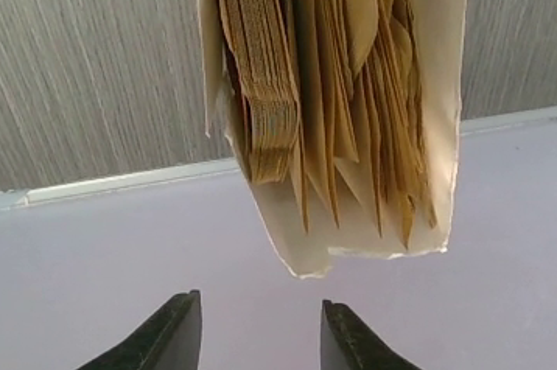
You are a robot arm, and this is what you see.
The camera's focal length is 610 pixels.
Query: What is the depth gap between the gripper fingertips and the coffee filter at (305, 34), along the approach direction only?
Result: Roughly 0.054m
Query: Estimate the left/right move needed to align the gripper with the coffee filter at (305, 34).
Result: Right by 0.012m
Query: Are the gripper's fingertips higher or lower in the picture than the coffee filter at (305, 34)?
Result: Lower
